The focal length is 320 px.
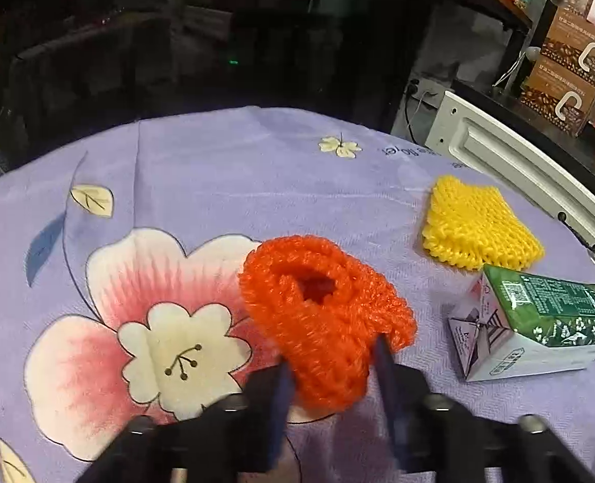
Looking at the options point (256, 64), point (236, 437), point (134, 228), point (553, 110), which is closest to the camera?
point (236, 437)

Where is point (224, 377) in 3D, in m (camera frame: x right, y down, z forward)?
(-0.034, 0.059, 0.128)

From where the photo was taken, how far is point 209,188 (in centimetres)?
21.5

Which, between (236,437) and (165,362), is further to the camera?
(165,362)

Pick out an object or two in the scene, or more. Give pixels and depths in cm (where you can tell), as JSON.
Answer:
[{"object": "purple flowered tablecloth", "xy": [212, 176], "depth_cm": 22.5}, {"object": "orange foam net", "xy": [326, 309]}, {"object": "yellow foam net", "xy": [480, 227]}]

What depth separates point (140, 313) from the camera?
0.469ft

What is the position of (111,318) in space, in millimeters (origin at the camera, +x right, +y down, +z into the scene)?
(-96, 37, 138)

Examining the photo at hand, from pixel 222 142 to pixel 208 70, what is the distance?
136.3 cm

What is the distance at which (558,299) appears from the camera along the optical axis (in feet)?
0.388

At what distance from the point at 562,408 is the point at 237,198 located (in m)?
0.256

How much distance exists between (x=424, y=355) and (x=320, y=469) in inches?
3.11

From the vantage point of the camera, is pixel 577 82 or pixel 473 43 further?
pixel 473 43

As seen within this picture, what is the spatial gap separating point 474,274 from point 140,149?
28.2cm

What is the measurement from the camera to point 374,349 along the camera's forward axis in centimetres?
10.7

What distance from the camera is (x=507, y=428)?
5.9 cm

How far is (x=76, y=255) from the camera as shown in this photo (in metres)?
0.160

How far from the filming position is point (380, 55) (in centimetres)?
102.8

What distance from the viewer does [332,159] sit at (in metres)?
0.261
